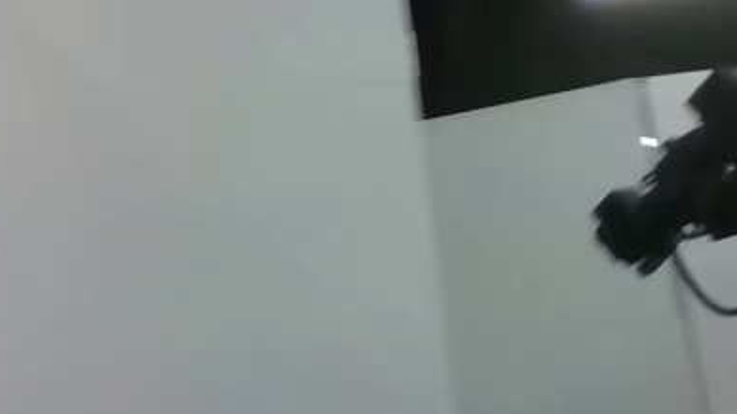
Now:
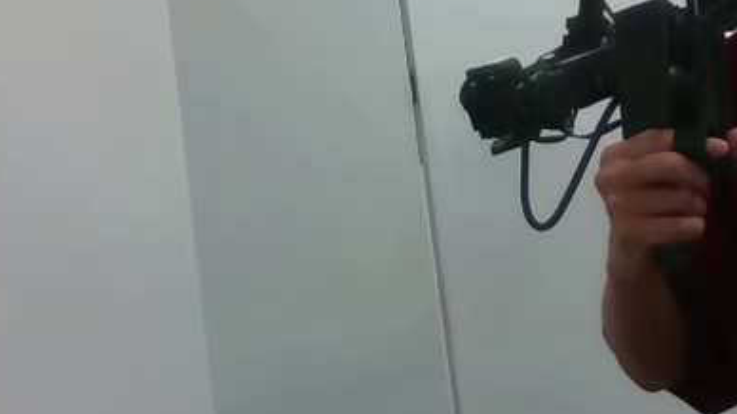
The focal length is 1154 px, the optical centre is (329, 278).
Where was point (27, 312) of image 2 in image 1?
out of view
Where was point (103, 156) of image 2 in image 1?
[367, 272]
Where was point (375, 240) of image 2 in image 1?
[640, 372]
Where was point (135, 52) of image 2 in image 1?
[394, 179]
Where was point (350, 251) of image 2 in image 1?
[615, 384]
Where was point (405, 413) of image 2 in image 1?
out of view
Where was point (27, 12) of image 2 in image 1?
[299, 152]
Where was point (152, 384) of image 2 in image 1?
out of view
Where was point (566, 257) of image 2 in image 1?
out of view
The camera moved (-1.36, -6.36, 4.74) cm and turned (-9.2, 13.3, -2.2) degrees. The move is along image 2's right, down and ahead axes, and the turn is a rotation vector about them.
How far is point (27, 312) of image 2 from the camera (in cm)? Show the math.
In image 1: out of view, so can't triangulate
Depth ≈ 80.3 cm
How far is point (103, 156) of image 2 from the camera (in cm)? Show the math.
In image 1: (367, 272)
Lens distortion: small
With the camera's turn undone = (367, 272) rotated by (9.2, -13.3, 2.2) degrees = (98, 78)
Shift in y = 78 − 156 = -78 px
Pixels from centre = 78 − 278 = -200 px
Depth = (focal length × move down − pixels from centre × move ahead) ÷ shift = (1154 × (-6.36) − (-200) × 4.74) ÷ (-78) = (-7339.44 − (-948)) ÷ (-78) = -6391.44 ÷ (-78) = 81.9 cm
